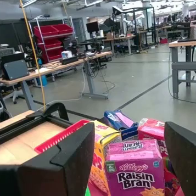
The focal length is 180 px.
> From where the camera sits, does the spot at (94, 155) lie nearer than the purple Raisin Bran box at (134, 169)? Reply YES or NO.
NO
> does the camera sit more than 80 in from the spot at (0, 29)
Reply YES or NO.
YES
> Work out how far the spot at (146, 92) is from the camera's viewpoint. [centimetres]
301.6 cm
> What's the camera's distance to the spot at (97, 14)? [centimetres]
558.8 cm
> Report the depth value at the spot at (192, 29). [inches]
85.7 in
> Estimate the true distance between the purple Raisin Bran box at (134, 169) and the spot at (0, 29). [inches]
188.9 in
